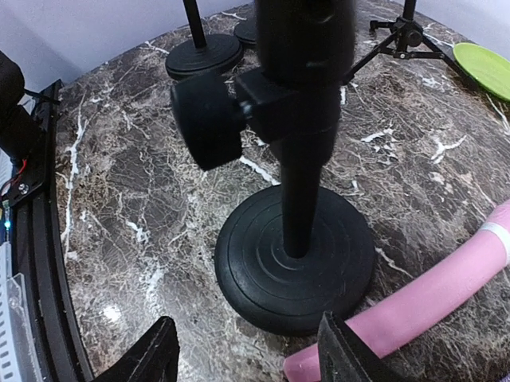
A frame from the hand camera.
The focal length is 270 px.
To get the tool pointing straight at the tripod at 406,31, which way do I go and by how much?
19 centimetres right and 15 centimetres up should do it.

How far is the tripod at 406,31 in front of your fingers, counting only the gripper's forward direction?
Estimated 25 centimetres.

